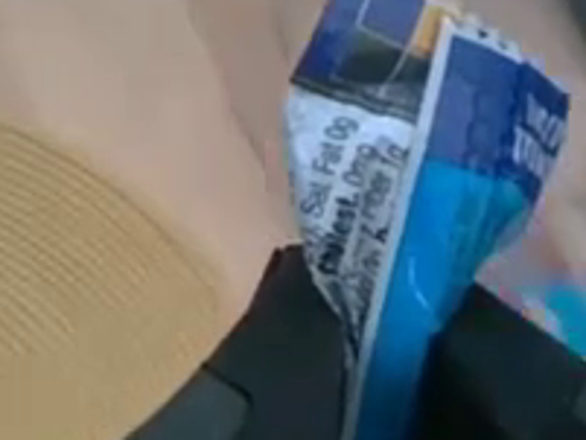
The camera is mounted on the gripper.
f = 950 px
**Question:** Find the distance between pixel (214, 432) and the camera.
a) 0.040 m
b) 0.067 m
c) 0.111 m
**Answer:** b

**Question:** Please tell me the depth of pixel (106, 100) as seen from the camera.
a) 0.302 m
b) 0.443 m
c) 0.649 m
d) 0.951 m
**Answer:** b

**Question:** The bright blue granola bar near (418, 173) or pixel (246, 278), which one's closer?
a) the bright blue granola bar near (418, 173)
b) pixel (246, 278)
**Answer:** a

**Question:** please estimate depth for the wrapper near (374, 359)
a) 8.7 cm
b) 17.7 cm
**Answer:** a

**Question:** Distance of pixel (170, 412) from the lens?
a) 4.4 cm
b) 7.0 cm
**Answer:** b

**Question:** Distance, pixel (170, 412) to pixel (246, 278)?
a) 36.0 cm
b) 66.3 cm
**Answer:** a

